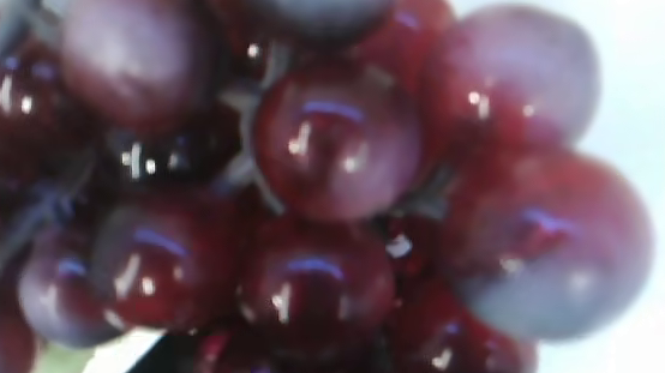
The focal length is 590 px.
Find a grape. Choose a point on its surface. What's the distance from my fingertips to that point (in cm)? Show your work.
Where the fingertips would meet: pixel (305, 340), depth ~ 12.1 cm
Grape: pixel (321, 192), depth ~ 8.3 cm
Ahead = object depth - fingertip depth = 8.3 - 12.1 = -3.8 cm
Right of the fingertips ~ 0.3 cm
Down from the fingertips ~ -2.9 cm
Total distance = sqrt(ahead**2 + right**2 + down**2) = sqrt((-3.8)**2 + 0.3**2 + (-2.9)**2) = 4.8 cm
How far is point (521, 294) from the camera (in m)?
0.082
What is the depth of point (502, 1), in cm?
11.8
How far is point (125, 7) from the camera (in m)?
0.088
